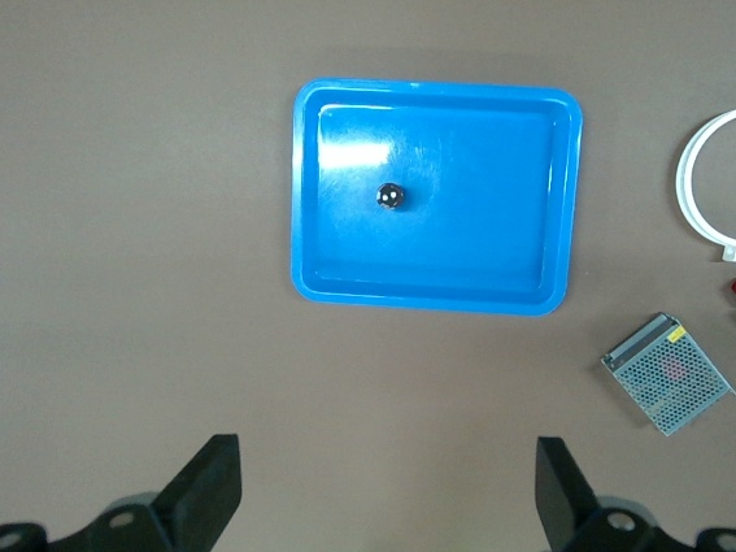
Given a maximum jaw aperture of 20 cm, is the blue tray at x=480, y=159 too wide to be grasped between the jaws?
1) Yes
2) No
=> 1
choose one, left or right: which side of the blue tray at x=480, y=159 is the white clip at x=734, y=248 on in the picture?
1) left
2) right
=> 2
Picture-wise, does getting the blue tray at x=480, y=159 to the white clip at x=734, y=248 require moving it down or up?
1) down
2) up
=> 1
